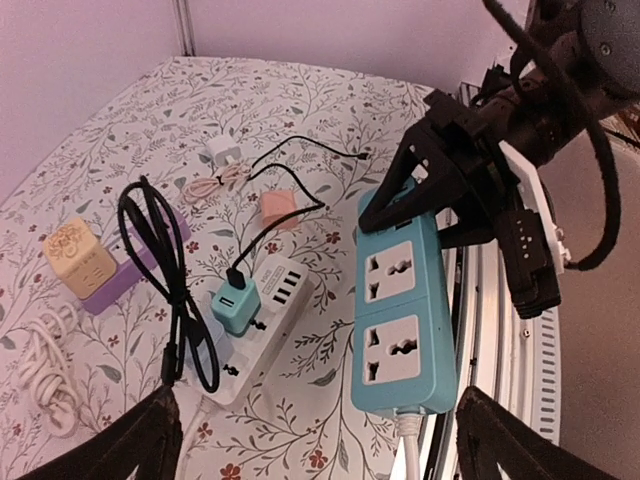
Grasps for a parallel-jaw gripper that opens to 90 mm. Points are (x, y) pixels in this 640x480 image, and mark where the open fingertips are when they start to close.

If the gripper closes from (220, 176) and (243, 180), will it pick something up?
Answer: Yes

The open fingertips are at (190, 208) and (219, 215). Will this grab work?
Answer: No

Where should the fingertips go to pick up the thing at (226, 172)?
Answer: [[206, 169], [247, 174]]

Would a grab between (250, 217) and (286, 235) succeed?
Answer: Yes

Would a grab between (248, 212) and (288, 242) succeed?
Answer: Yes

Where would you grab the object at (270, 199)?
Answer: [[250, 220], [285, 235]]

